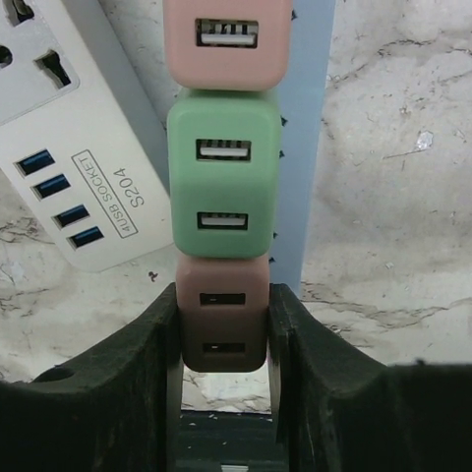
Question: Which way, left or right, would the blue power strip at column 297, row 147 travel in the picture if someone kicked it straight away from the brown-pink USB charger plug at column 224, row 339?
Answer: right

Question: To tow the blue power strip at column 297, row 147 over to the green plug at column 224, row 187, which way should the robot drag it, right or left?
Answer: left

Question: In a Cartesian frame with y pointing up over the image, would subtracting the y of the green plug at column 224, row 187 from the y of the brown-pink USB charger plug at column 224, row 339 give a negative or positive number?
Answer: negative

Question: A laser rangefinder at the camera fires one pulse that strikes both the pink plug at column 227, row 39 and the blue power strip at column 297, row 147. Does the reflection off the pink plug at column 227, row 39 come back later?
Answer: no

